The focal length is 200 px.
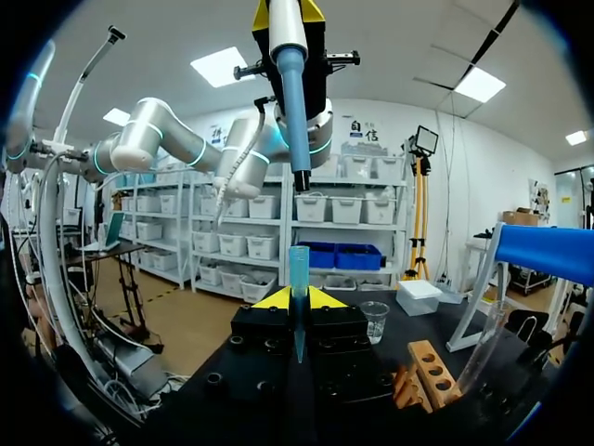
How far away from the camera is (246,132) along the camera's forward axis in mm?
335

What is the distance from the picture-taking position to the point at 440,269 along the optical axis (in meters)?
2.051

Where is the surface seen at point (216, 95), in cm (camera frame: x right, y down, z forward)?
(-119.1, -171.6, 219.6)

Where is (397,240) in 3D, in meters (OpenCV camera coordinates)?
(1.125, 0.272, 2.074)

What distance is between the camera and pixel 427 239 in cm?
209.8

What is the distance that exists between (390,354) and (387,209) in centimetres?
151.8

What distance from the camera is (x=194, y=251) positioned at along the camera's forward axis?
2.035 metres

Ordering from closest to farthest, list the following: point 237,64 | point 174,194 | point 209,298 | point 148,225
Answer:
point 237,64 < point 209,298 < point 148,225 < point 174,194

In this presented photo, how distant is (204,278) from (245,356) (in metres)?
2.425

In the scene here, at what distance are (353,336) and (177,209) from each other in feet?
8.207

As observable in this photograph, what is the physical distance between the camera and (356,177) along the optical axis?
5.826ft

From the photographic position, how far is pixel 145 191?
2637 mm

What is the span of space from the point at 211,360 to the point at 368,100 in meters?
2.918

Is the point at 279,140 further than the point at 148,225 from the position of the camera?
No

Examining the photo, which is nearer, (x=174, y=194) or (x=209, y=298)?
(x=209, y=298)

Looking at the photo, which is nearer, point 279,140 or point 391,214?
point 279,140

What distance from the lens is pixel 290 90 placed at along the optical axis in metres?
0.091

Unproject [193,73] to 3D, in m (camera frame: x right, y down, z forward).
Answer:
(-1.304, -1.732, 1.631)

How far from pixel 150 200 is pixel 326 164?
98.24 inches

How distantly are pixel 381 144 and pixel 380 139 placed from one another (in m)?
0.067

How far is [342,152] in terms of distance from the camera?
227.8 cm

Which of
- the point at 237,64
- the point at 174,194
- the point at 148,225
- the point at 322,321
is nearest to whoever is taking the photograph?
the point at 322,321

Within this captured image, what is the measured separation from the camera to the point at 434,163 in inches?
81.86
